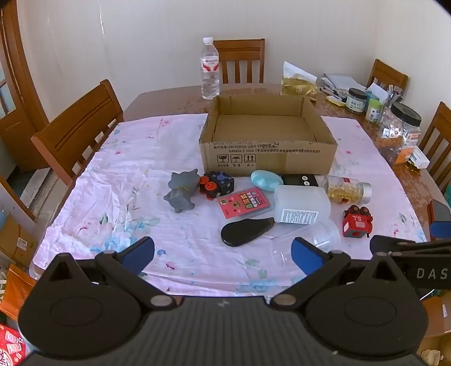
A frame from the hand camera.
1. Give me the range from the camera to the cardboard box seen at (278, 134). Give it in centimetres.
48.3 cm
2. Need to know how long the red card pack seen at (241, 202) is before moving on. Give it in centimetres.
7.7 cm
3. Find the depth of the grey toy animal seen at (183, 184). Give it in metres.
0.346 m
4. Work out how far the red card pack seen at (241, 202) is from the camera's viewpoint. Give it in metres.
0.347 m
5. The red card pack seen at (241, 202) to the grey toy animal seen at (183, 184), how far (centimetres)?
10.1 cm
